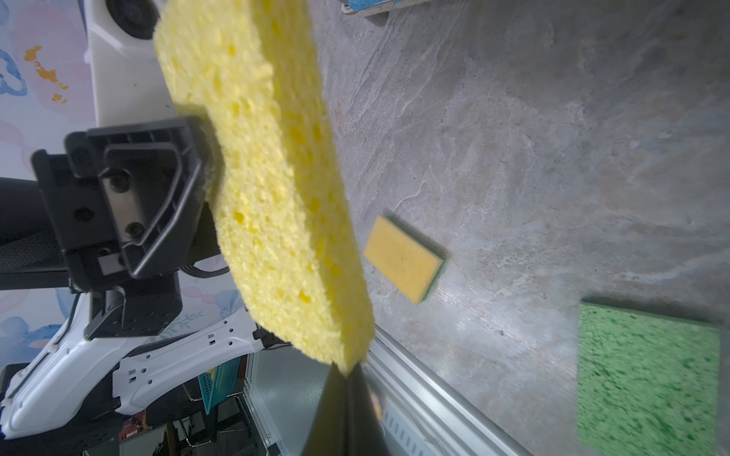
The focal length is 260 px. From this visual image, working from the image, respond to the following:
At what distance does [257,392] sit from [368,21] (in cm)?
94.2

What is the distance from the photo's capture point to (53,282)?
18.8cm

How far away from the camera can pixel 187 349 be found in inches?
15.12

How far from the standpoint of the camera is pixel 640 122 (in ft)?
0.675

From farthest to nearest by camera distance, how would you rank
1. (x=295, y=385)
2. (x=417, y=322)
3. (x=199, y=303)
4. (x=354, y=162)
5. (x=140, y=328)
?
1. (x=199, y=303)
2. (x=295, y=385)
3. (x=354, y=162)
4. (x=417, y=322)
5. (x=140, y=328)

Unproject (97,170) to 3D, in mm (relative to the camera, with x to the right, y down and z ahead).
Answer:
(-104, -23, 108)

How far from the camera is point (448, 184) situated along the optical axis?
0.327 m

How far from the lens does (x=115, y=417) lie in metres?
0.342

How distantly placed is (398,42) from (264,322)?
0.418m

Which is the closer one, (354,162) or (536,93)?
(536,93)

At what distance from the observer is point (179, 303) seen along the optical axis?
0.244m

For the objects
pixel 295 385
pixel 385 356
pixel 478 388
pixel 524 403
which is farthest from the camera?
pixel 295 385

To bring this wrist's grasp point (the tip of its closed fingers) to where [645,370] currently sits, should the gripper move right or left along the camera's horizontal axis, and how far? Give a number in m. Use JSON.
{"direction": "right", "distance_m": 0.230}

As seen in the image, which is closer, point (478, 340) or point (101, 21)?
point (101, 21)

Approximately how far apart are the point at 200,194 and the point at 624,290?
12.52 inches

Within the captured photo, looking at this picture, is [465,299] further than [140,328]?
Yes

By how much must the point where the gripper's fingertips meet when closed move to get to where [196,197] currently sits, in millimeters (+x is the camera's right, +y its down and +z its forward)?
(-56, -61, 3)

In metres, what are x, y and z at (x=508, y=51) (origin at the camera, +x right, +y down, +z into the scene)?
(0.175, -0.177, 0.273)

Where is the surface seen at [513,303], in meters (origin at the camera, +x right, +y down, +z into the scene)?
(0.181, 0.076, 0.275)

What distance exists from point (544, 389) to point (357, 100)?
0.448 meters

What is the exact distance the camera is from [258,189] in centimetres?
7.7

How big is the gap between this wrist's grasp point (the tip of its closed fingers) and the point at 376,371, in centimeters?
37.7

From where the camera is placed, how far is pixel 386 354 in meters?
0.410

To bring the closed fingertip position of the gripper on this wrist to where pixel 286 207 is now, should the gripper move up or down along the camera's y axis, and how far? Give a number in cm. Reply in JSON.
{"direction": "up", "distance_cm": 5.6}

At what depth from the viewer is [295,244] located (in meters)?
0.076

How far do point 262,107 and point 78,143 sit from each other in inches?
3.82

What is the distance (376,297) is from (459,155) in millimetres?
239
